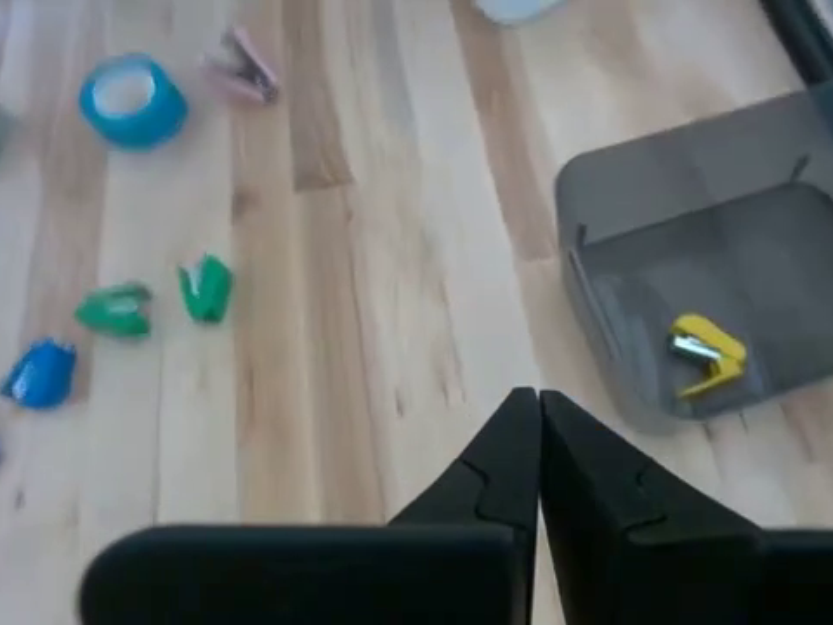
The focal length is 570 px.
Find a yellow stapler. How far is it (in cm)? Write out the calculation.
Location: (701, 341)
Edge pixels: (682, 357), (744, 346)
Size in pixels = √((744 - 682)² + (357 - 346)²) = 63 px
Physical size ≈ 3.2 cm
Distance from the camera = focal length × physical size / size in pixels = 570 × 3.2 / 63 = 29.0 cm
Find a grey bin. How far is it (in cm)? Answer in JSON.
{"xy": [752, 219], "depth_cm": 35.0}
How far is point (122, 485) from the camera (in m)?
0.309
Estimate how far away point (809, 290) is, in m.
0.330
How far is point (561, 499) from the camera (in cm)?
8.4
